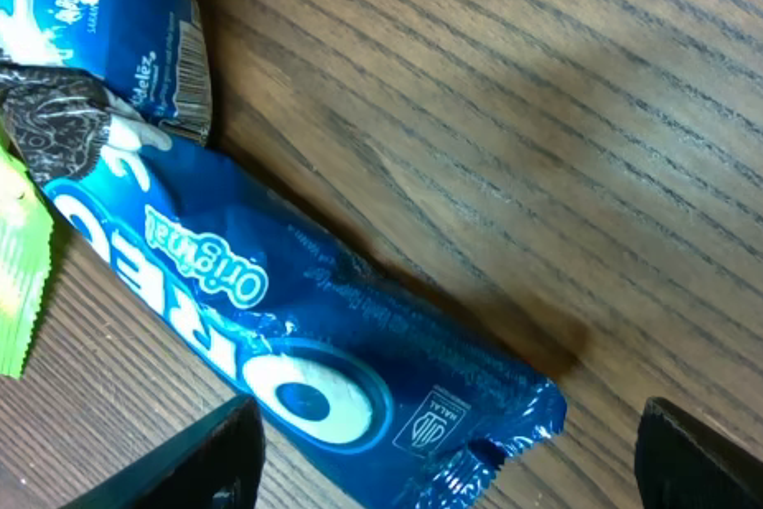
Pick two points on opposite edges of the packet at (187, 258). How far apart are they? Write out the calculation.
Real size: about 12.8 cm
Opposite edges: (11, 137), (495, 472)
Size in pixels = sqrt((495 - 11)^2 + (472 - 137)^2) = 589 px
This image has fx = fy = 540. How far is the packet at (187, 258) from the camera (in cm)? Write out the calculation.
Depth = focal length * real size / size in pixels = 540 * 12.8 / 589 = 11.7 cm
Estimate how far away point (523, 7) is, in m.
0.129
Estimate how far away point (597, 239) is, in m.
0.132
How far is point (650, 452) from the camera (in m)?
0.090
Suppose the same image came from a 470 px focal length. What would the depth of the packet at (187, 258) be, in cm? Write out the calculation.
Depth = focal length * real size / size in pixels = 470 * 12.8 / 589 = 10.2 cm
